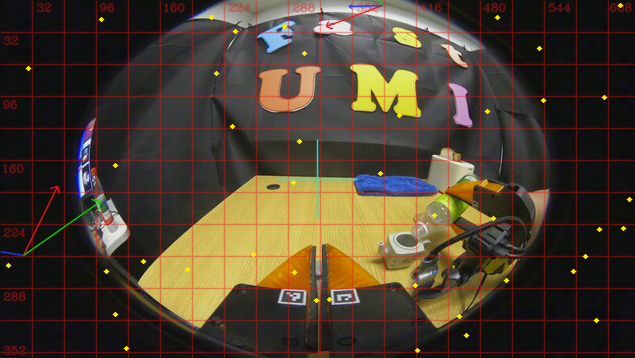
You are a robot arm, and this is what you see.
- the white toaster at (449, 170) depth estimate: 45 cm
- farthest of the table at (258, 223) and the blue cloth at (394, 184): The blue cloth
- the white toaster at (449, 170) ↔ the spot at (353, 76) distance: 61 cm
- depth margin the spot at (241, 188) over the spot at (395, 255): 36 cm
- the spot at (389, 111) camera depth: 59 cm
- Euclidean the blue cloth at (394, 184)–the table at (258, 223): 47 cm
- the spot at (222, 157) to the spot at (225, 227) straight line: 52 cm
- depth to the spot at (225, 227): 30 cm
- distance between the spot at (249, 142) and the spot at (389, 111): 65 cm
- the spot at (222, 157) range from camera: 67 cm
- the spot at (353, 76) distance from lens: 56 cm
